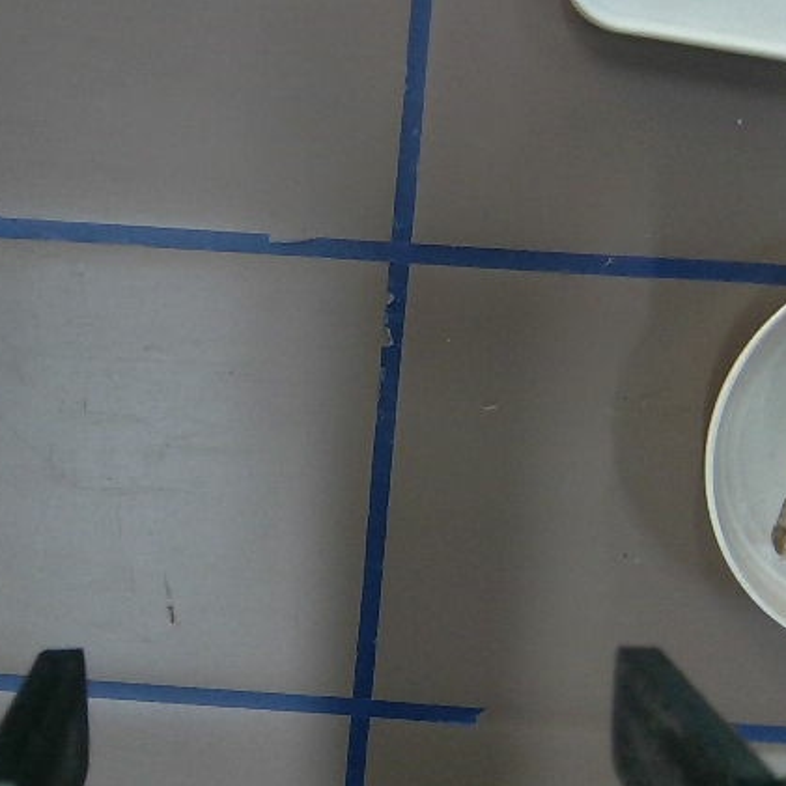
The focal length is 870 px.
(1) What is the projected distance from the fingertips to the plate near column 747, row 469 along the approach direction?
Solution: 265 millimetres
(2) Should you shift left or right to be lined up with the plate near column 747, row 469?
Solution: Right
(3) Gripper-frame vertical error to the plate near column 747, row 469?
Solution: 26 millimetres down
